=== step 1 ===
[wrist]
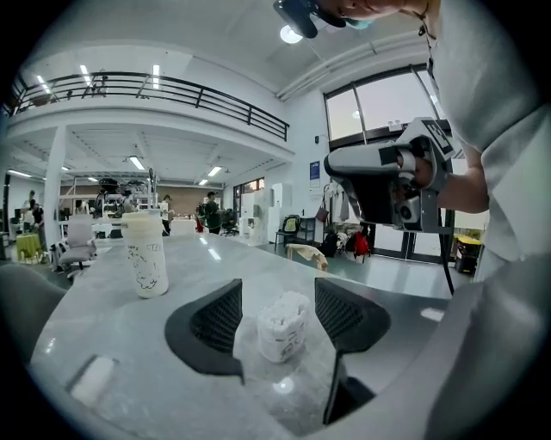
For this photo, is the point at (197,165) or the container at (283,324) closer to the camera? the container at (283,324)
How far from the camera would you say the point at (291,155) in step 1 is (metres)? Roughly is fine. 3.5 m
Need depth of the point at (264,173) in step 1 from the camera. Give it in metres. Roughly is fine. 4.4 m
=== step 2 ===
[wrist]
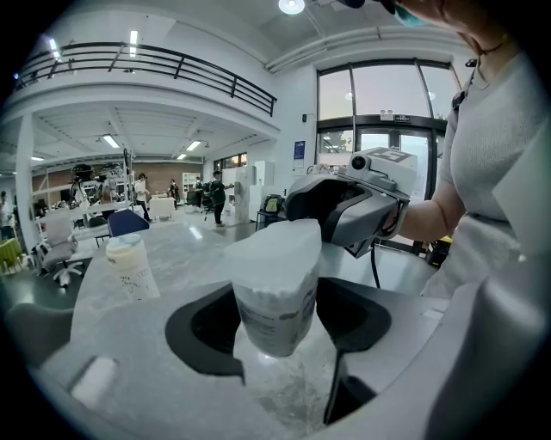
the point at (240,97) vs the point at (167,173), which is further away the point at (167,173)
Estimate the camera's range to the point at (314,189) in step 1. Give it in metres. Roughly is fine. 3.1 m
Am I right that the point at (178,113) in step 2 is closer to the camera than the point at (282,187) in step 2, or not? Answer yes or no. yes
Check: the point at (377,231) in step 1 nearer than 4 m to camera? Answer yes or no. yes
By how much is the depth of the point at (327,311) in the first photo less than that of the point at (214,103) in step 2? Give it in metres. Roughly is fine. 1.8 m
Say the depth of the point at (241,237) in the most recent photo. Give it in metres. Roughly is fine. 2.7 m
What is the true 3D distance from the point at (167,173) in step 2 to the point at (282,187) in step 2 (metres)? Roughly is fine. 4.8 m
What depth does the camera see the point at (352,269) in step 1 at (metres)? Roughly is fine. 1.9 m
